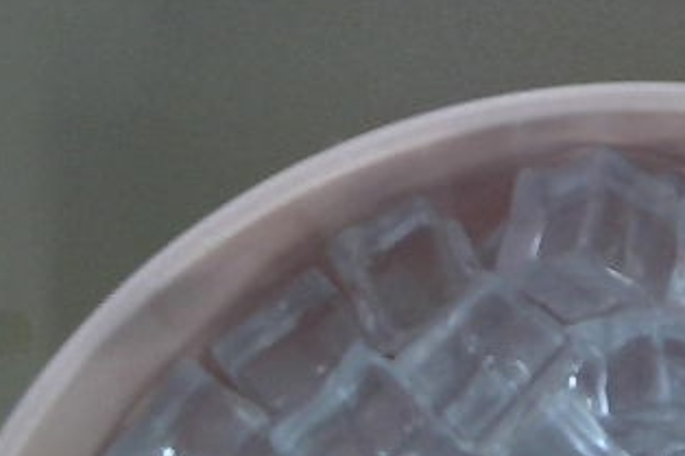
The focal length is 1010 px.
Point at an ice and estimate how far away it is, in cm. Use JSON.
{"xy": [406, 260], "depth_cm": 17.7}
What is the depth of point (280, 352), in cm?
17.9
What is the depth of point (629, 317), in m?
0.173
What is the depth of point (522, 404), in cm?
17.2
